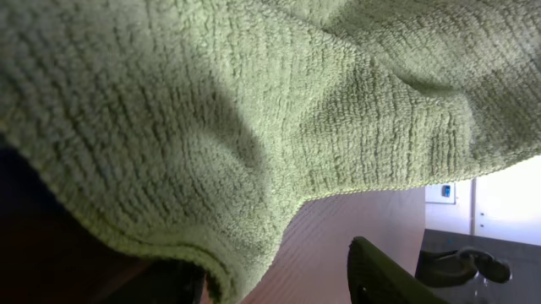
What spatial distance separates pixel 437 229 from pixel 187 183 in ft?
13.728

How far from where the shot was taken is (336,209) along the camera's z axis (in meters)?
0.216

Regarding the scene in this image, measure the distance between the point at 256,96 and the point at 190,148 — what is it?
0.125ft

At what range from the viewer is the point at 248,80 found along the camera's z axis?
107mm

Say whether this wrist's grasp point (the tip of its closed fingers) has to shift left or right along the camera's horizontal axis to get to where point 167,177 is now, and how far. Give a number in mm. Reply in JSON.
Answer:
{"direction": "left", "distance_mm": 30}

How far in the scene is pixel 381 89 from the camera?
0.140 meters

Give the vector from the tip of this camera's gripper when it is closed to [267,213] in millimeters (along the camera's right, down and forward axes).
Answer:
(-1, -7, 27)

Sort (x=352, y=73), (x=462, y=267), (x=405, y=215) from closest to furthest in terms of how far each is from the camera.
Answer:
(x=352, y=73) → (x=405, y=215) → (x=462, y=267)

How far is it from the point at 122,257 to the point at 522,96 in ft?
0.616

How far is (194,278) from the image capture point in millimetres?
89

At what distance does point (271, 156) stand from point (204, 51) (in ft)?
0.201

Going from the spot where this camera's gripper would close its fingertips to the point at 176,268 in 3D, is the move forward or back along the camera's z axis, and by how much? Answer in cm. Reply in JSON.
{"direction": "back", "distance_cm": 2.3}

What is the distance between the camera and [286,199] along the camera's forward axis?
0.145 metres

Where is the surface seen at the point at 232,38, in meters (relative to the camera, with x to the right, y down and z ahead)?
(-0.014, -0.040, 0.095)

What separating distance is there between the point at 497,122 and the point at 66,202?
189 millimetres

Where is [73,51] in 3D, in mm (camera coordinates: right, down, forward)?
(-43, -22, 59)

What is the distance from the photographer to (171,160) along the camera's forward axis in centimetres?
8.3

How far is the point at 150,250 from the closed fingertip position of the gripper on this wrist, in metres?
0.039

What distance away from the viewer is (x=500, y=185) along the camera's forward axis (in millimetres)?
3203

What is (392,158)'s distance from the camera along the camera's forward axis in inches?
5.99

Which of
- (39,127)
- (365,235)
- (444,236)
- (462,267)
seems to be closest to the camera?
(39,127)

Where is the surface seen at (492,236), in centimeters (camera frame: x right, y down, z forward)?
(262.0, 99.6, 323.5)

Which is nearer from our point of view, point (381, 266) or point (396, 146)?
point (381, 266)

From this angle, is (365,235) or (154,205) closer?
(154,205)

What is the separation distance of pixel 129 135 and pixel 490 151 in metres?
0.172

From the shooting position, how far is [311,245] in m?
0.181

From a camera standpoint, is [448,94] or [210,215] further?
[448,94]
